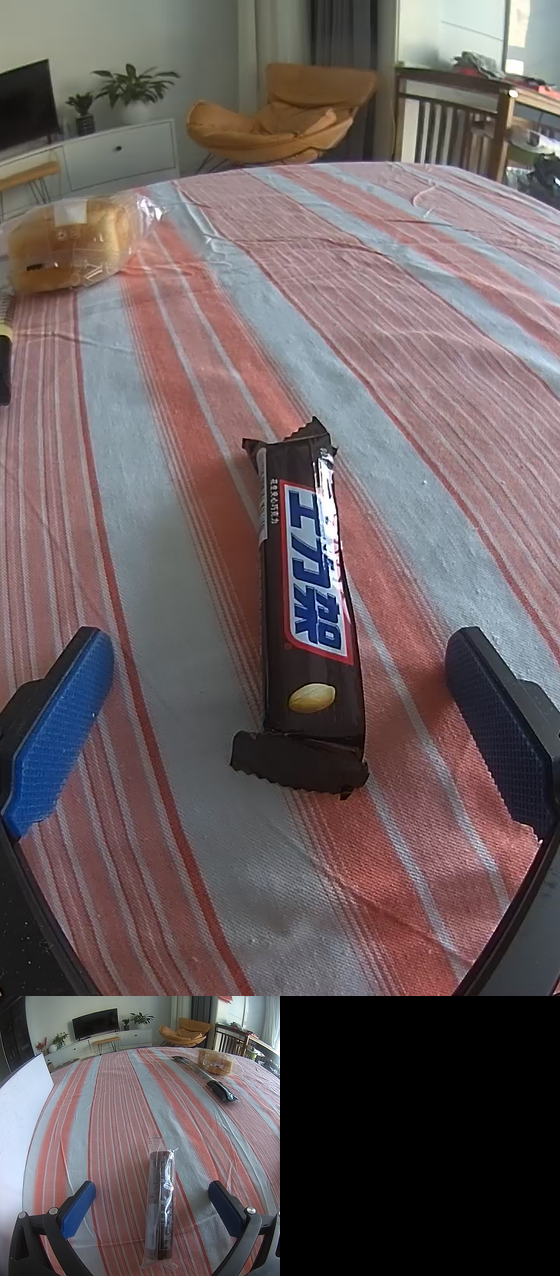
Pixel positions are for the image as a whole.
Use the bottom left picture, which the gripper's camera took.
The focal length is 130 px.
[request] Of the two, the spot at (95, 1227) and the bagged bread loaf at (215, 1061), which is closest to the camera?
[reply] The spot at (95, 1227).
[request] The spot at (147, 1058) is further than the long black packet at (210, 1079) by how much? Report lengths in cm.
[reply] Approx. 11.1 centimetres.
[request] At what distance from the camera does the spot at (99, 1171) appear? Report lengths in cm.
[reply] Approx. 12.1 centimetres.
